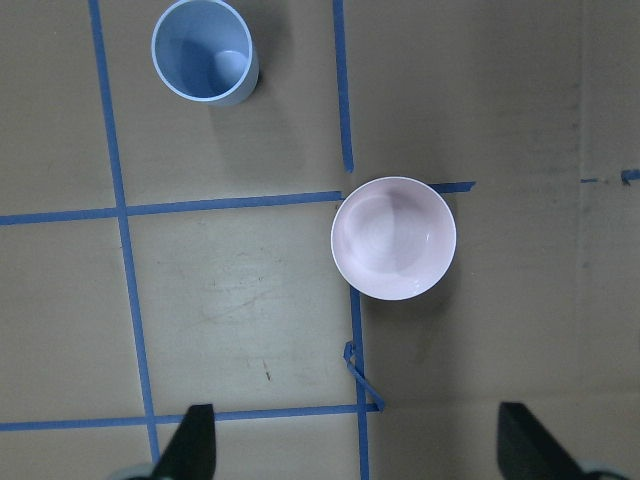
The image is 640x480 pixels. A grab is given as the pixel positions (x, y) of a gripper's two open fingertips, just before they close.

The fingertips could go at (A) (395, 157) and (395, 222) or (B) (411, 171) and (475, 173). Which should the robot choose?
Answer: A

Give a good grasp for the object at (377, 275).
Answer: [[407, 221], [446, 192]]

